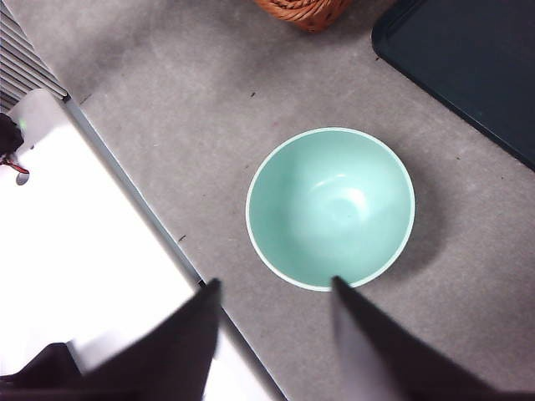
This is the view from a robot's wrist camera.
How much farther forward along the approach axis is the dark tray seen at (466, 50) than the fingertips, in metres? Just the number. 0.242
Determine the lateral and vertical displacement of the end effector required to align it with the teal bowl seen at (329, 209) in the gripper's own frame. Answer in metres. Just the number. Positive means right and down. [0.047, 0.052]
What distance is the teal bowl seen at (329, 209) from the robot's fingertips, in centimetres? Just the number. 20.6
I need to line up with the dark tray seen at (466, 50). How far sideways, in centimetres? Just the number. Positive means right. 16.4
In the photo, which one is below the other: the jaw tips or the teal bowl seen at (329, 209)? the jaw tips
